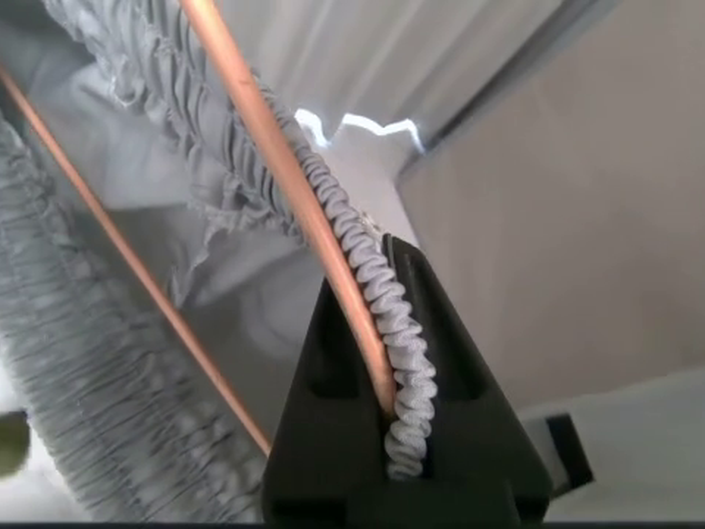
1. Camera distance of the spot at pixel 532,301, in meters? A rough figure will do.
The spot at pixel 532,301 has a depth from the camera of 1.25 m.
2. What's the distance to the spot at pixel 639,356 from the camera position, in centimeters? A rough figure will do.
From the lens, the spot at pixel 639,356 is about 105 cm away.
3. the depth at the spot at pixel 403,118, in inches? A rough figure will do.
The depth of the spot at pixel 403,118 is 63 in.
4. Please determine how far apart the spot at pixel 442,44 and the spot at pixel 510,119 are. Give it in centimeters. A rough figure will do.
From the spot at pixel 442,44 to the spot at pixel 510,119 it is 27 cm.
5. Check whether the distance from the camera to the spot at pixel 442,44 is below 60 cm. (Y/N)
N.
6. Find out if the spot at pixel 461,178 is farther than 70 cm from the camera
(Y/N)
Y.
